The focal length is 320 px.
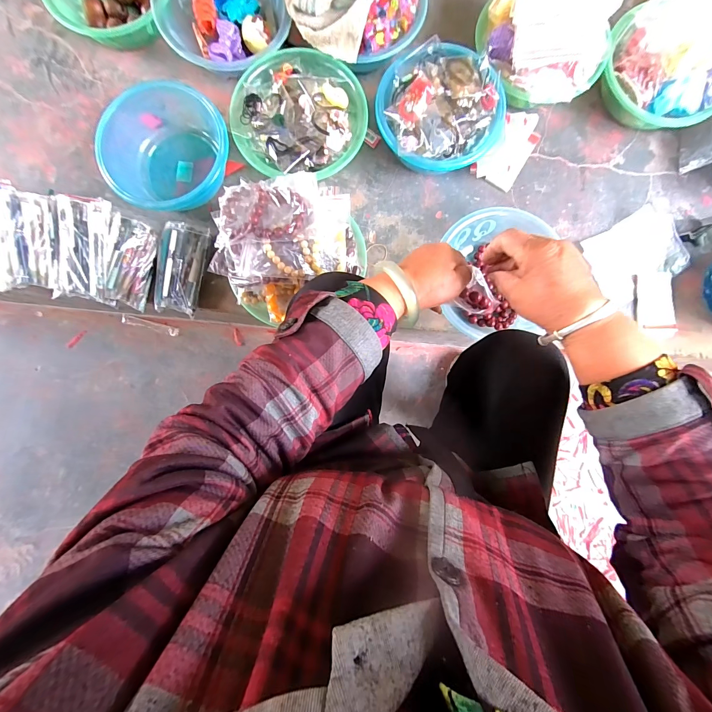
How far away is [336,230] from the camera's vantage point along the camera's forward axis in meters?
0.50

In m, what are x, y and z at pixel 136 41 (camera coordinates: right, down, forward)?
(-0.423, -0.605, 0.613)

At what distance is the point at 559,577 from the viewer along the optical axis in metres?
0.20

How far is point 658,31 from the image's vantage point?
58.3 centimetres

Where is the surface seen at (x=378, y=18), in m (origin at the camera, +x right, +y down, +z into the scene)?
(0.040, -0.586, 0.552)

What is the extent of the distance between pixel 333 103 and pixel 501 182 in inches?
13.64

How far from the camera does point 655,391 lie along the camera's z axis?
0.24 meters

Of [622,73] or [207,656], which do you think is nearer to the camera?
[207,656]

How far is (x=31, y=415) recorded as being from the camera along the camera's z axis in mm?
785

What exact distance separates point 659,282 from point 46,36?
1.31 meters

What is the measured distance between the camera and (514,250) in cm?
29.7

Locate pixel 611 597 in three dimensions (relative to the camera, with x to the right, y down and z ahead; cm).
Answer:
(16.8, 15.9, 20.9)

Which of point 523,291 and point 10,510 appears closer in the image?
point 523,291

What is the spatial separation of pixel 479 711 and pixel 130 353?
925 millimetres

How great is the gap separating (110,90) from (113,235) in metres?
0.34

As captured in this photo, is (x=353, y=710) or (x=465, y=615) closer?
(x=353, y=710)

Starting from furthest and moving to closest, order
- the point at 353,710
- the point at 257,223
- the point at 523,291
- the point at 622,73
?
1. the point at 622,73
2. the point at 257,223
3. the point at 523,291
4. the point at 353,710

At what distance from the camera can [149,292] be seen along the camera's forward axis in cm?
60.9

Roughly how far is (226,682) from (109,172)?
0.73 metres

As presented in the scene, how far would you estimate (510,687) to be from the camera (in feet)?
0.39

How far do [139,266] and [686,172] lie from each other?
1087 mm

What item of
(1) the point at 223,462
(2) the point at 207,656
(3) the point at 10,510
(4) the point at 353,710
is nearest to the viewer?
(4) the point at 353,710

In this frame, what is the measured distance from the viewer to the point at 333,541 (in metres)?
0.19
